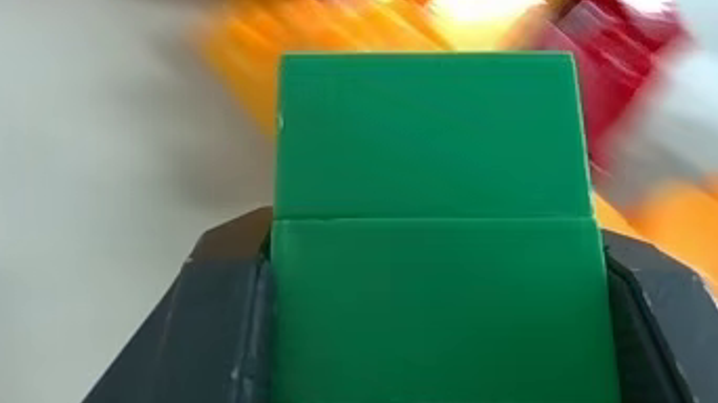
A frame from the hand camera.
Estimate the physical length of the green block at x=387, y=137 from the picture.
A: 5.5 cm B: 3.1 cm
Answer: B
What is the distance between the camera and the green block at x=387, y=137?
A: 17.8 cm B: 8.5 cm C: 4.0 cm D: 1.9 cm
Answer: B
